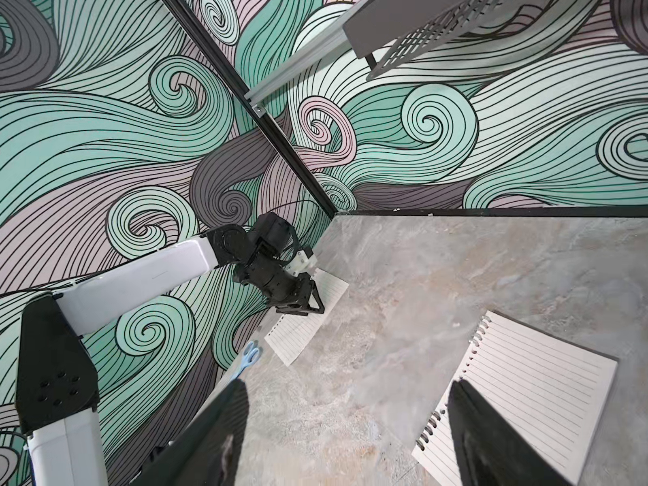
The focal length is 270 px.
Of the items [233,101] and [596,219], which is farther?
[233,101]

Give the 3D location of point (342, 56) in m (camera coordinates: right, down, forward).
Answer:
(0.036, -0.325, 0.507)

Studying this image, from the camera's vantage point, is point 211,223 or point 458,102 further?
point 211,223

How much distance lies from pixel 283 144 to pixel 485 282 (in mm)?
614

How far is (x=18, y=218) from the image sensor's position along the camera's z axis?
1.686 ft

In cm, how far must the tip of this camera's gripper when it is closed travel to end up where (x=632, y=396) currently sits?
36.4

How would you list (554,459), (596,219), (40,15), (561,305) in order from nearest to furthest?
1. (554,459)
2. (561,305)
3. (596,219)
4. (40,15)

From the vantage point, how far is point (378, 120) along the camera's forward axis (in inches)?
21.98

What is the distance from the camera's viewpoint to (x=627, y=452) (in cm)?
24.1

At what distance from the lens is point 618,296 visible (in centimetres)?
31.7

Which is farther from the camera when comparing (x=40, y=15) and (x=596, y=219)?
(x=40, y=15)

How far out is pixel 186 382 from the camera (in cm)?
70.2

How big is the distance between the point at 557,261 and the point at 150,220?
2.557 feet

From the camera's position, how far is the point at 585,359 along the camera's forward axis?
298 millimetres

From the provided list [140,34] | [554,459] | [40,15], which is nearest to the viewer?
[554,459]

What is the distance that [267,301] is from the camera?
1.943 feet

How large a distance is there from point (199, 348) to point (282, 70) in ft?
2.10

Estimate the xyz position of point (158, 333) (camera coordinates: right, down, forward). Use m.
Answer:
(-0.377, 0.193, 0.659)

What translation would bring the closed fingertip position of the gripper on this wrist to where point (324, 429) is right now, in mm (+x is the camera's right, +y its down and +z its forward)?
(-5, 230, 346)

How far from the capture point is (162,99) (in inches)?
24.87

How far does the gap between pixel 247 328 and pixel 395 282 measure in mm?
456

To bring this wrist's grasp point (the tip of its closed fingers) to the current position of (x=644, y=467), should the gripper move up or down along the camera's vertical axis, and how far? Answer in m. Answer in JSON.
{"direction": "down", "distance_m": 0.142}

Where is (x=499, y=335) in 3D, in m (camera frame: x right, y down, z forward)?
(0.248, 0.121, 0.370)

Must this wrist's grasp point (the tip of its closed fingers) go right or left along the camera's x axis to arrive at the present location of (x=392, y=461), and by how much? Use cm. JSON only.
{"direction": "right", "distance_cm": 8.4}

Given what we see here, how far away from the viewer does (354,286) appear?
24.30 inches

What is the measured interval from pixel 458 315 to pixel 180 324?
620mm

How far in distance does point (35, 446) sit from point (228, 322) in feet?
1.51
